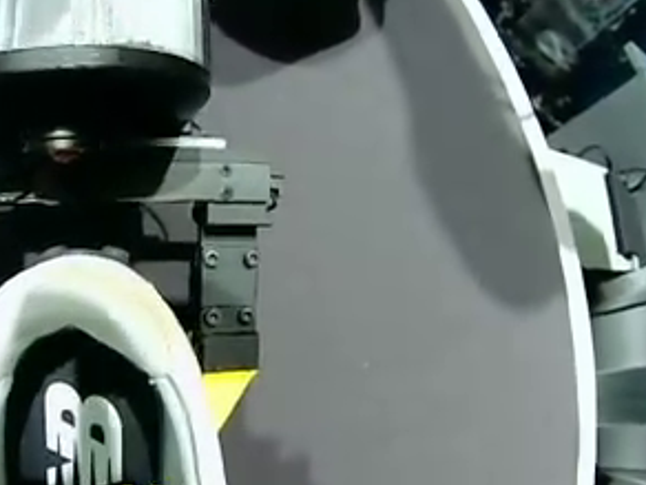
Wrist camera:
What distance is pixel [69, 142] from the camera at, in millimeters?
90

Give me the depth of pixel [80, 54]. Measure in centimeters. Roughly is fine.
7

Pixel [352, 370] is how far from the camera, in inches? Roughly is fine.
9

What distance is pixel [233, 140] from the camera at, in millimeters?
253

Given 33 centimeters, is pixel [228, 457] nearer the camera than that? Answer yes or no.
yes

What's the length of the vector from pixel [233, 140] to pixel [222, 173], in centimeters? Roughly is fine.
11

